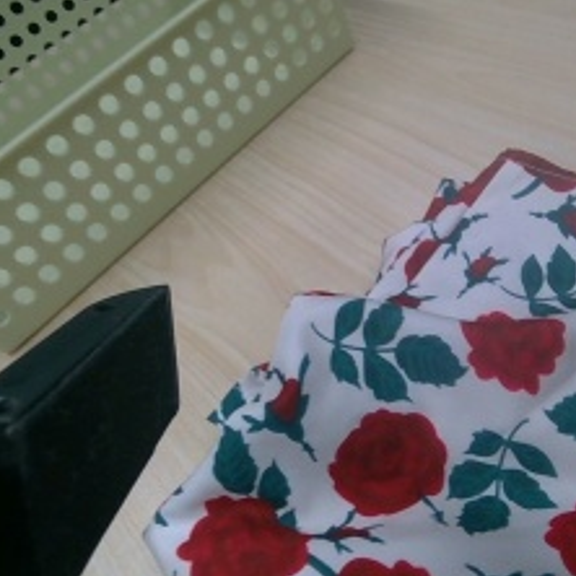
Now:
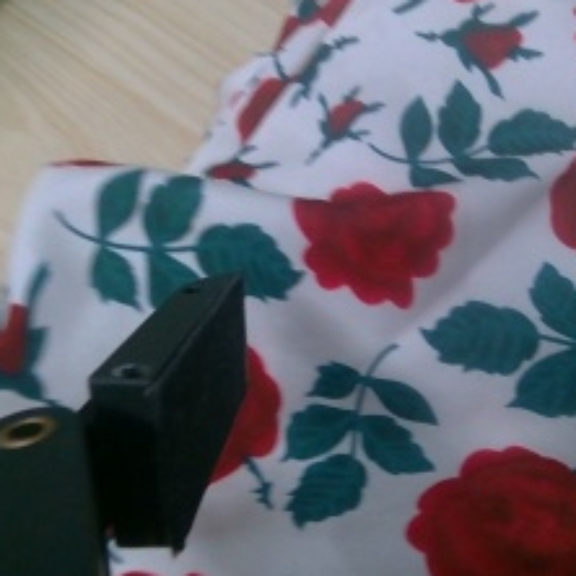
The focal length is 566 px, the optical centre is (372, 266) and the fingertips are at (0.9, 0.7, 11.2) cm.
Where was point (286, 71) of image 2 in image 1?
[439, 235]
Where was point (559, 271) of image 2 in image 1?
out of view
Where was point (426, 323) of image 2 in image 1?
[547, 406]
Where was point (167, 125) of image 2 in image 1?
[339, 267]
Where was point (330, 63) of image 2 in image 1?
[469, 231]
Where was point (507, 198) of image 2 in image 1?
out of view
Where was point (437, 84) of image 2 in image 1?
[545, 247]
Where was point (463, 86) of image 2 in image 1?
[563, 249]
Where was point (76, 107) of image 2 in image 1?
[270, 252]
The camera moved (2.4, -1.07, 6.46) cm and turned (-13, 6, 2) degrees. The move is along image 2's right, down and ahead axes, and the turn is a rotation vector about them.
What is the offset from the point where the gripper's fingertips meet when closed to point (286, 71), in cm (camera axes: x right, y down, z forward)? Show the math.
In image 1: (439, 235)
Lens distortion: small
Without the rotation = (439, 235) rotated by (13, -6, -2) degrees = (377, 101)
Shift in x = 377 − 286 = 91 px
Pixels from centre = 377 − 372 = 5 px
Depth = (focal length × move right − pixels from centre × move ahead) / shift = (566 × 2.4 − 5 × 6.46) / 91 = (1358.4 − 32.3) / 91 = 1326.1 / 91 = 14.6 cm
Right of the camera = (x − centre x) × depth / focal length = (286 − 372) × 14.6 / 566 = -2.2 cm
Down from the camera = (y − centre y) × depth / focal length = (71 − 266) × 14.6 / 566 = -5.0 cm
From the fingertips = (right, down, depth) − fingertips = (-2.2, -5.0, 14.6) − (0.9, 0.7, 11.2) = (-3.1, -5.7, 3.4) cm
Between the fingers? no
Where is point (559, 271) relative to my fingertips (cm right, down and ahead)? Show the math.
In image 1: out of view, so can't triangulate
Estimated depth ≈ 11.8 cm
Right of the camera = (x − centre x) × depth / focal length = (559 − 372) × 11.8 / 566 = 3.9 cm
Down from the camera = (y − centre y) × depth / focal length = (271 − 266) × 11.8 / 566 = 0.1 cm
From the fingertips = (right, down, depth) − fingertips = (3.9, 0.1, 11.8) − (0.9, 0.7, 11.2) = (3.0, -0.6, 0.6) cm
Between the fingers? maybe
